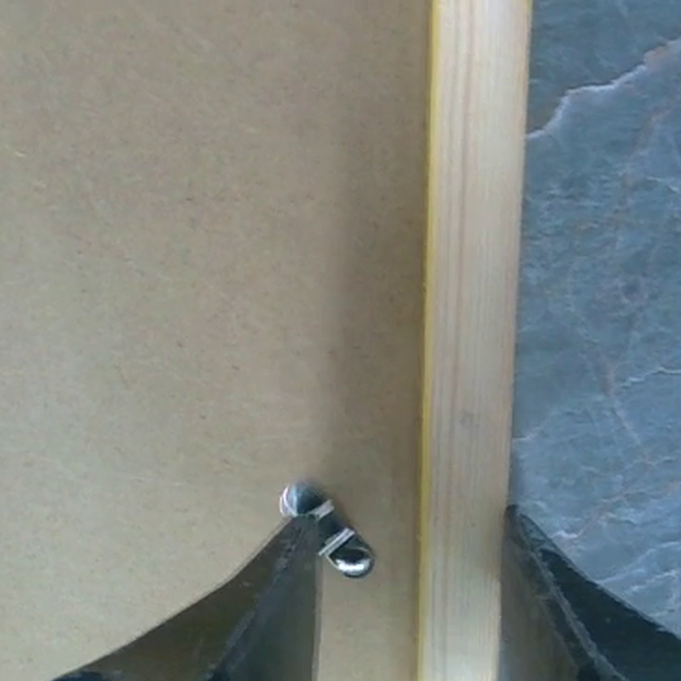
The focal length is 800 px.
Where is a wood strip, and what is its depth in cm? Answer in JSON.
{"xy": [453, 390], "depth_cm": 15.1}
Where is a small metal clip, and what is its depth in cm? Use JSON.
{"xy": [344, 548], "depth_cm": 16.1}
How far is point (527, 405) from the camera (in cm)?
16.2
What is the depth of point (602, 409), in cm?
16.4
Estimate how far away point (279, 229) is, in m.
0.146
